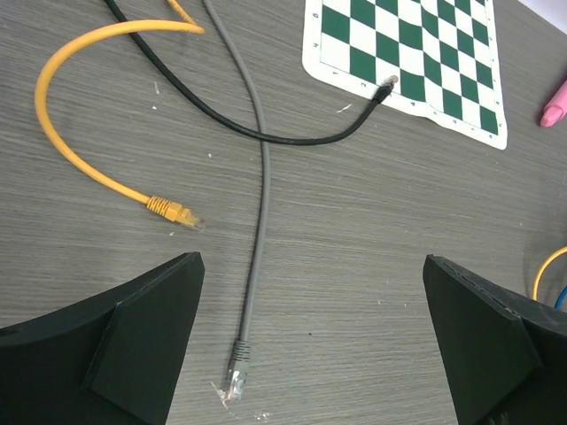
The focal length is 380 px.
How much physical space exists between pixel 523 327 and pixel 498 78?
1.945ft

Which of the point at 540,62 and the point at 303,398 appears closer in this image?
the point at 303,398

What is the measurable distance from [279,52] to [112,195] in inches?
8.17

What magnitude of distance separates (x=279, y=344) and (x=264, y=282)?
5.3 cm

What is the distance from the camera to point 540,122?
0.568 metres

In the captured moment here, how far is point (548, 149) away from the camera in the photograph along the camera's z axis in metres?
0.577

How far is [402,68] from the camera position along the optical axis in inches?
17.80

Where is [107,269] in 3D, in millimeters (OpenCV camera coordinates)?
(-120, 39, 275)

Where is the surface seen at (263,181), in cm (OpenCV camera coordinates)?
(-1.7, -2.7, 33.8)

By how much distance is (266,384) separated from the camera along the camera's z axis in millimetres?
306

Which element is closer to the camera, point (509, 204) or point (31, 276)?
point (31, 276)

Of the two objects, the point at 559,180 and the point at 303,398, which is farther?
the point at 559,180

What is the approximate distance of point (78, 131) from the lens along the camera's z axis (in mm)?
284

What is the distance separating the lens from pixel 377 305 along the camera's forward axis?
1.208 ft

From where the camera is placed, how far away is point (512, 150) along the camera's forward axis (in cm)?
52.7

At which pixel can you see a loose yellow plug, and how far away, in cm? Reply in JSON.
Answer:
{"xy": [173, 212], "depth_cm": 28.7}

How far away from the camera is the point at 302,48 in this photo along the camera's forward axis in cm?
39.1

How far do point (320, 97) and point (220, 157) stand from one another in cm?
13.0
